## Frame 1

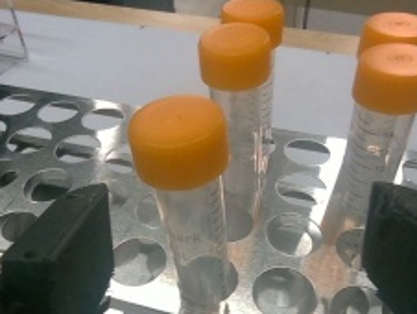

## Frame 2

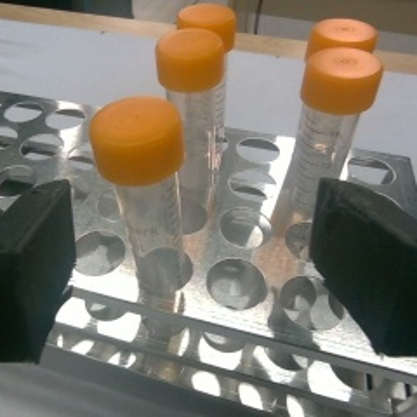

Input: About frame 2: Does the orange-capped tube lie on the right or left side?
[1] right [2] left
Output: [1]
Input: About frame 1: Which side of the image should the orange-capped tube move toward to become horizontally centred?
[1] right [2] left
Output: [2]
